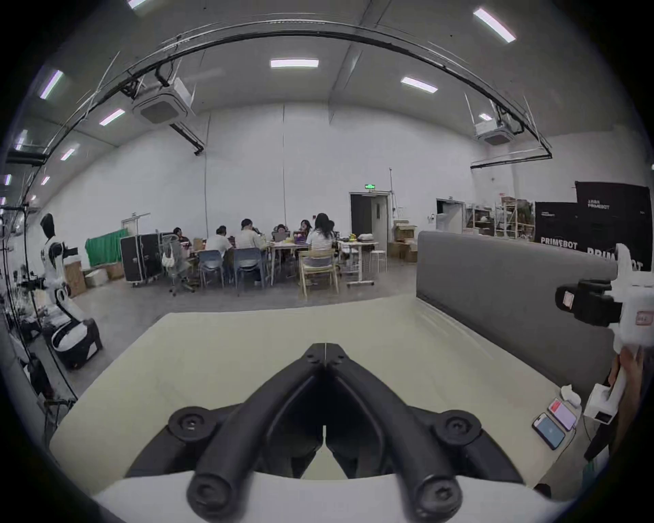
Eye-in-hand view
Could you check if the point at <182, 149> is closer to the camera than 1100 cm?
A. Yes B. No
A. Yes
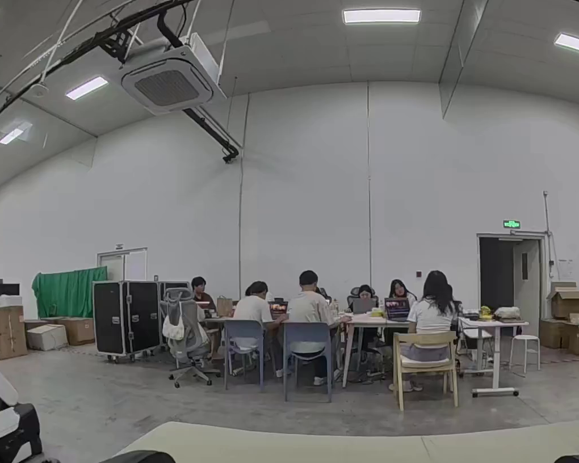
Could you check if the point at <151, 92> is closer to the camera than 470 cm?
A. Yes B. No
A. Yes
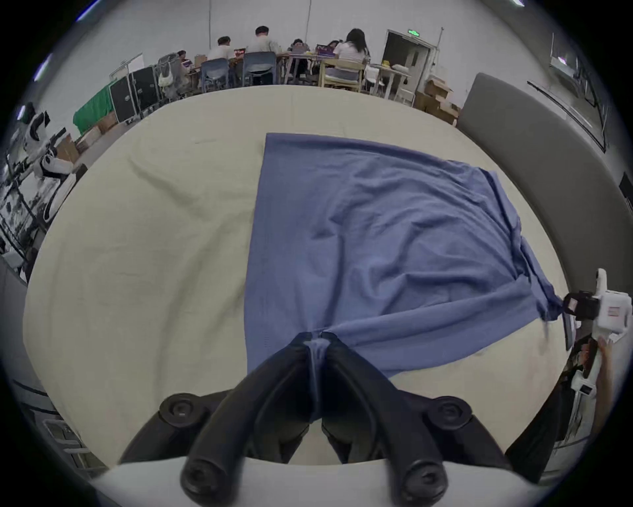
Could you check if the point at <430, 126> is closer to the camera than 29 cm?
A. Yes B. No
B. No
